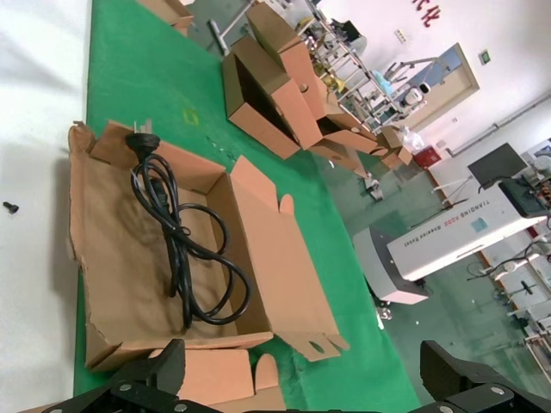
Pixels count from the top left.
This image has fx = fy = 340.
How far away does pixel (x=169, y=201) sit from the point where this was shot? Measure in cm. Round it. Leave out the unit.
42
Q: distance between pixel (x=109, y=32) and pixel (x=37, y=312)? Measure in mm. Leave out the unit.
486
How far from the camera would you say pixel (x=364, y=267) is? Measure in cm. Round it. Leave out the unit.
239
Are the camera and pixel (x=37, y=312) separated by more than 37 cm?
no
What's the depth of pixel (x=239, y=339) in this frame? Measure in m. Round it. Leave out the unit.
0.34
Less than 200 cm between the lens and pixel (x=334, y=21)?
no
